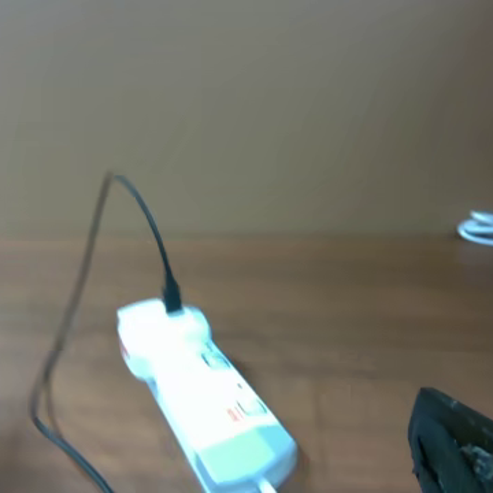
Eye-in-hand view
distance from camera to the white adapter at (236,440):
0.287 meters
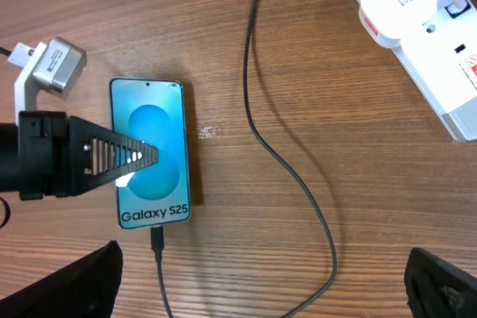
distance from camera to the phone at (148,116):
0.298 meters
